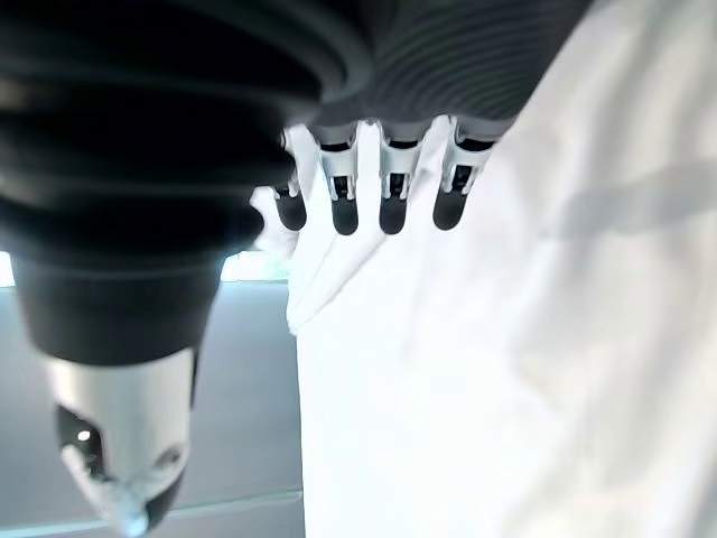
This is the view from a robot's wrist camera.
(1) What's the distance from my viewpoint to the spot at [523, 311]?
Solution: around 0.212 metres
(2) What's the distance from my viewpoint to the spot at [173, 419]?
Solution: around 0.089 metres
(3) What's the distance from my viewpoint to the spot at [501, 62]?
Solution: around 0.070 metres
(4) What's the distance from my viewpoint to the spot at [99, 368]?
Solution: around 0.074 metres
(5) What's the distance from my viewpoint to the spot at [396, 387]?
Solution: around 0.385 metres
